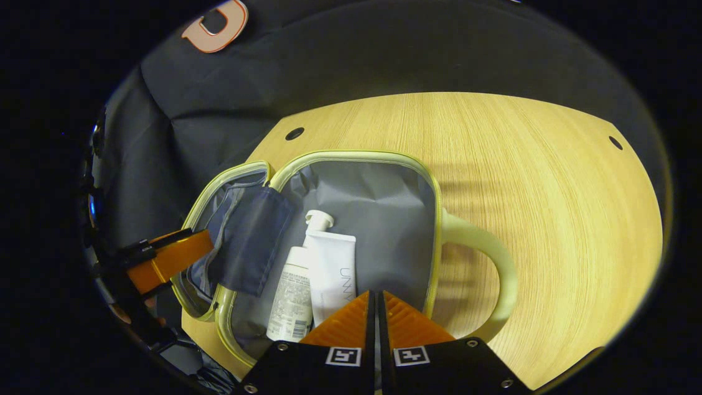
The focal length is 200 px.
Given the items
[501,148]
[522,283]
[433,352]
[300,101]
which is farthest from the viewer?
[300,101]

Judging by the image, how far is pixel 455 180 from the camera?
0.225m

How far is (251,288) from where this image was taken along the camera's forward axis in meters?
0.176

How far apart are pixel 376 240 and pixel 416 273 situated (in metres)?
0.059

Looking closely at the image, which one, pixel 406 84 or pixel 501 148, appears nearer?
pixel 501 148

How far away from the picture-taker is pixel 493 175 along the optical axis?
20.8cm

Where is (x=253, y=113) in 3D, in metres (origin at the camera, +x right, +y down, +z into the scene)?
(-0.276, -0.267, 0.464)

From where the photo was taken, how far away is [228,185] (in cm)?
31.0

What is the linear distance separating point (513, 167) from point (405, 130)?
0.186 meters

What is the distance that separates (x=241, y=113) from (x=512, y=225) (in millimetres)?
636

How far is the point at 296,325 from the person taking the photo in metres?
0.147

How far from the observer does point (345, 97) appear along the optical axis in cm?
42.1

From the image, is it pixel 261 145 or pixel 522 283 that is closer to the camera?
pixel 522 283

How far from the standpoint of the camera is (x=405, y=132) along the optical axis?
0.307 m

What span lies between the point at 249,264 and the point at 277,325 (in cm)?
7.8

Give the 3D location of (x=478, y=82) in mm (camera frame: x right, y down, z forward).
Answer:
(249, -277, 281)

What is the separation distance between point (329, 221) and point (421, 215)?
0.103 metres

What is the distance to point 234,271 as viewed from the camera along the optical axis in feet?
0.550

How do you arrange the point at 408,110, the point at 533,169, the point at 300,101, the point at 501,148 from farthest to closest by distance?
the point at 300,101 → the point at 408,110 → the point at 501,148 → the point at 533,169

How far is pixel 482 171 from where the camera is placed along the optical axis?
0.714 feet

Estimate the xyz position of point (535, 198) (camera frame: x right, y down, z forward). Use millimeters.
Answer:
(226, -4, 168)

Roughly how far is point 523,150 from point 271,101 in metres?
0.570

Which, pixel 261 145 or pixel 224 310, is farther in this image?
pixel 261 145
